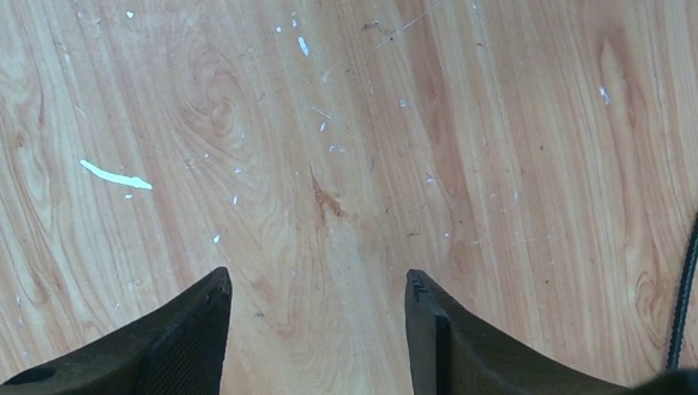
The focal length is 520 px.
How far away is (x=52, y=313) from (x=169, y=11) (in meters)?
0.155

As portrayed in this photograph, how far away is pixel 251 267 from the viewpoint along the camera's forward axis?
0.834 ft

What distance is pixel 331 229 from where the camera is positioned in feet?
0.841

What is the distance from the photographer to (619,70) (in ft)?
0.858

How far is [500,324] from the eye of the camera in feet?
0.898

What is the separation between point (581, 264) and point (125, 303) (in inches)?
9.25

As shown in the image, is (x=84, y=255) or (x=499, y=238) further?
(x=499, y=238)

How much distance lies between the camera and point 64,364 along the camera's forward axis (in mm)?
81

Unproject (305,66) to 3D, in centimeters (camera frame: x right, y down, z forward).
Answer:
(-2.1, -6.1, 24.4)

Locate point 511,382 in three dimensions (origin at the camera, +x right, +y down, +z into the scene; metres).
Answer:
(0.022, 0.025, 0.069)

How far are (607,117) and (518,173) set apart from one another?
54 millimetres

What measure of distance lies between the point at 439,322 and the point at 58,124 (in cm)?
21.0

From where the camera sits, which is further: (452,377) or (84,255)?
(84,255)

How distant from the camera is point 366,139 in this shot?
0.826 ft

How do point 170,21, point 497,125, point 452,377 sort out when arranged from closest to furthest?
point 452,377 → point 170,21 → point 497,125

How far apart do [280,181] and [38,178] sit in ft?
0.367

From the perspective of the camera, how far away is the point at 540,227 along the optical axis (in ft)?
0.881

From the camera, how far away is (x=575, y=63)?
258mm

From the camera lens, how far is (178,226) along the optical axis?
0.247m

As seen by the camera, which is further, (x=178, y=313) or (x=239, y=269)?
(x=239, y=269)

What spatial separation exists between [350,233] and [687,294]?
0.185 m

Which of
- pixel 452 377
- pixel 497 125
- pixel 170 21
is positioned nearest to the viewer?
pixel 452 377

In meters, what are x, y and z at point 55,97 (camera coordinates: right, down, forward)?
(-0.134, -0.045, 0.233)
